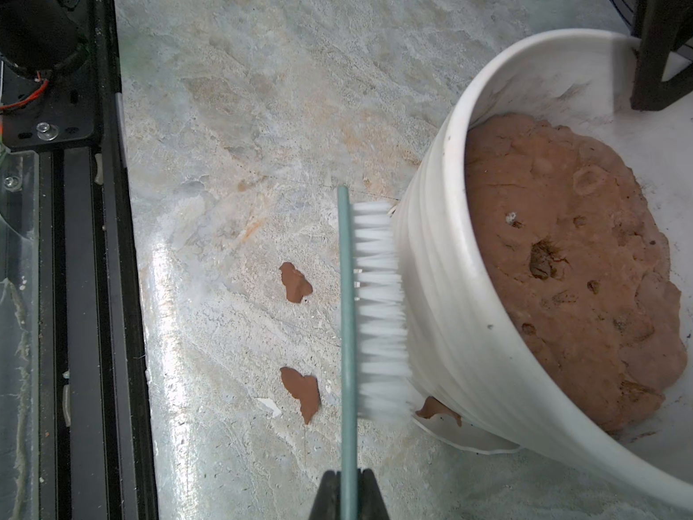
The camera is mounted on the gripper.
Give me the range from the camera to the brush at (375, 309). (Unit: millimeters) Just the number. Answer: 95
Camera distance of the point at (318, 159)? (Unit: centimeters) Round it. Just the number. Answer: 27
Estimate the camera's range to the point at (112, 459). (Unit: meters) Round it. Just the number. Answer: 0.21
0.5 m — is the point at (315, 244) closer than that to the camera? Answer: Yes.
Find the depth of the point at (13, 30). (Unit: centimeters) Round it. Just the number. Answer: 21
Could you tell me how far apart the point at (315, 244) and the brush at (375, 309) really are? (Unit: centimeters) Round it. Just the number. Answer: 17
